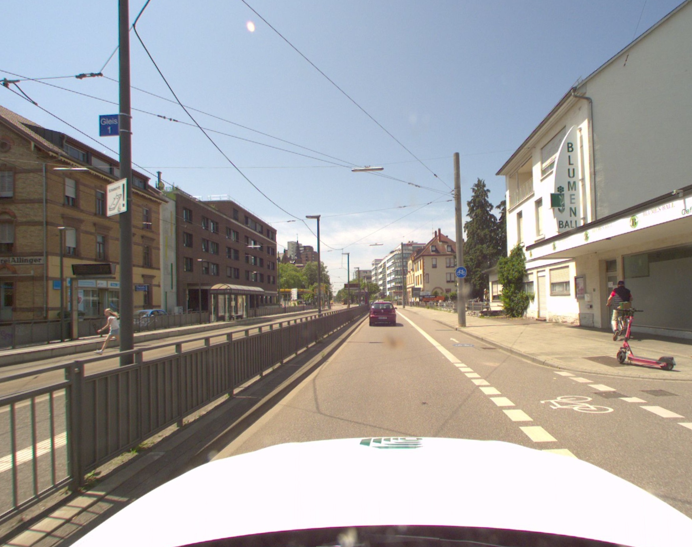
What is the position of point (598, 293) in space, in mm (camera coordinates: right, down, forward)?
(10262, 792, 14496)

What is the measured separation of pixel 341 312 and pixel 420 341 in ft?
21.3

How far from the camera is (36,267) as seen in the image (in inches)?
1145

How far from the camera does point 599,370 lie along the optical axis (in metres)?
7.25

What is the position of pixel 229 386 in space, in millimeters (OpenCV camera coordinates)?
(-1672, 1637, 5744)

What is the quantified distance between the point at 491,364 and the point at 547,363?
49.9 inches

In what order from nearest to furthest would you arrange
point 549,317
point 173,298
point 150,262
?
point 549,317 < point 150,262 < point 173,298

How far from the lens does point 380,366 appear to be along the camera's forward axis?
8.83 meters

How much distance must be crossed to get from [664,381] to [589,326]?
10325 millimetres

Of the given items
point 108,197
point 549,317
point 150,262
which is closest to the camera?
point 108,197

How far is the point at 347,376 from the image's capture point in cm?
765

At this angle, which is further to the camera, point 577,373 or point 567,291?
point 567,291

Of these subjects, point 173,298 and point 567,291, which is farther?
point 173,298

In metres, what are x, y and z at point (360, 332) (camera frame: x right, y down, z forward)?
(0.81, 2.89, 18.66)

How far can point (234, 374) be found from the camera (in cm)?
596

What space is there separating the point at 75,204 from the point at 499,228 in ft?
135

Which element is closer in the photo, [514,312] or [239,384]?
[239,384]

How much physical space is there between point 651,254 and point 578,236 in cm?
495

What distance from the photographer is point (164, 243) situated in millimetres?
43731

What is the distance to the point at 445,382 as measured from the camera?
22.0 feet

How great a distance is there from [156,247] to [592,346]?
41.5m

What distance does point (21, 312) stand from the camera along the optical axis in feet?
95.1

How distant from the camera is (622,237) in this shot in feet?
35.7
